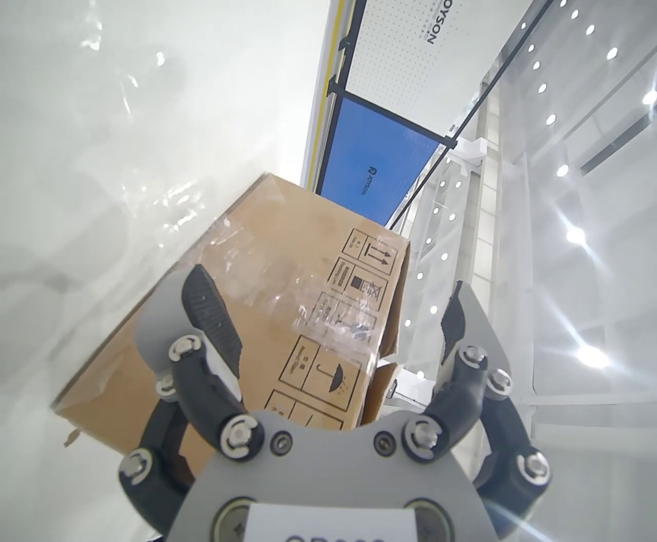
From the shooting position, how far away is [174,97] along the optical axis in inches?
4.49

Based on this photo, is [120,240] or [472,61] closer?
[120,240]

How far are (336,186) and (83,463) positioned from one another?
115.60 inches

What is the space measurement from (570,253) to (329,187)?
218.23 inches

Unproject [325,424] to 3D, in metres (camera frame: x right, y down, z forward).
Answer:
(-0.005, 0.089, 0.140)

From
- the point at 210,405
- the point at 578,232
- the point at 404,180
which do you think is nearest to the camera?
the point at 210,405

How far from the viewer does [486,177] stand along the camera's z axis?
254.01 inches

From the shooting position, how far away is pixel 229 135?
0.166 metres

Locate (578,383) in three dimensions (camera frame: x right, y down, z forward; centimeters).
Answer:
(488.7, 226.6, 452.8)

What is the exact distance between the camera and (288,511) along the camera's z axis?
0.151 ft

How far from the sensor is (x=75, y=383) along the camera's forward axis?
0.397 ft

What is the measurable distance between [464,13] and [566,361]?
6.384 meters

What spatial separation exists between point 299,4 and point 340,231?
0.172m

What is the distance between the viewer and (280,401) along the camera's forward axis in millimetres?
138

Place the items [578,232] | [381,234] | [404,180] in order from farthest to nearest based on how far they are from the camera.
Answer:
1. [578,232]
2. [404,180]
3. [381,234]

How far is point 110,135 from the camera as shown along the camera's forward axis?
9.4 centimetres

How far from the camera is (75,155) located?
0.086m

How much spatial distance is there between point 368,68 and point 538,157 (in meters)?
6.288

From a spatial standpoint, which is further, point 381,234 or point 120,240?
point 381,234

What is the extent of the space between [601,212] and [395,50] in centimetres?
555.5

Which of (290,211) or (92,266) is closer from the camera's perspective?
(92,266)

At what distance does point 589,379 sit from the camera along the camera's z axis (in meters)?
4.319

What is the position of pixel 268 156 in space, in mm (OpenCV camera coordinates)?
(-64, -111, 235)
